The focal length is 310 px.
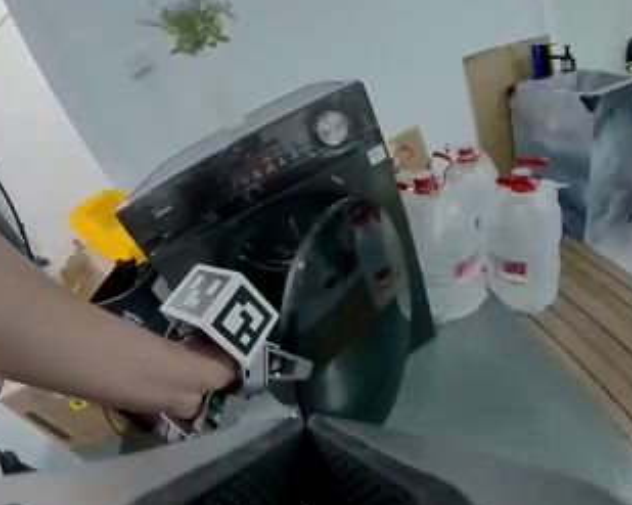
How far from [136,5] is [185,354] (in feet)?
4.496

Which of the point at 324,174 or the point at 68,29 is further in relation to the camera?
the point at 68,29

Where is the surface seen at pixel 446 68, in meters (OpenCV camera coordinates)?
(0.612, -0.866, 1.294)

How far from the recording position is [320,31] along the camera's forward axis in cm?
112.7

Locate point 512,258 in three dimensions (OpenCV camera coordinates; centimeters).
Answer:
(65.6, 1.4, 94.4)

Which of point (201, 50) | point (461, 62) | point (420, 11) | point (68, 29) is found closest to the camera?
point (201, 50)

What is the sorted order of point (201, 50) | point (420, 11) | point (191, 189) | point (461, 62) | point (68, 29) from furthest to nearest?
point (461, 62) > point (420, 11) > point (68, 29) > point (201, 50) > point (191, 189)

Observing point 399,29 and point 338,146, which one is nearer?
point 338,146

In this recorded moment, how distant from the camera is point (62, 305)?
202 millimetres

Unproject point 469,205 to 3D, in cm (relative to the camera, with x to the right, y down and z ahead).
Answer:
(49.5, -15.6, 94.9)

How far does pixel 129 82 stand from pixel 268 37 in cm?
58.0

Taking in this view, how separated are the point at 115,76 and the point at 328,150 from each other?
1041mm

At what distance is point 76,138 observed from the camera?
1.336 m

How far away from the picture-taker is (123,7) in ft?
2.994

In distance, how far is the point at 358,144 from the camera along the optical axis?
627mm

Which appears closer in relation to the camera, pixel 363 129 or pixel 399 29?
pixel 363 129

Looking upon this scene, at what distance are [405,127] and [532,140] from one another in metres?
0.669

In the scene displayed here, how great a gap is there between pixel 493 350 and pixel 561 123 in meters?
1.060

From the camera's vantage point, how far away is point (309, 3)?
1.066m

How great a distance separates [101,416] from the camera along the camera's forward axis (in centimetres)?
108.1

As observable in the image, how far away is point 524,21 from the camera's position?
1237 mm

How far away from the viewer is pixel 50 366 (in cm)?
18.5

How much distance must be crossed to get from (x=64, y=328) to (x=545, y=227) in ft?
3.725
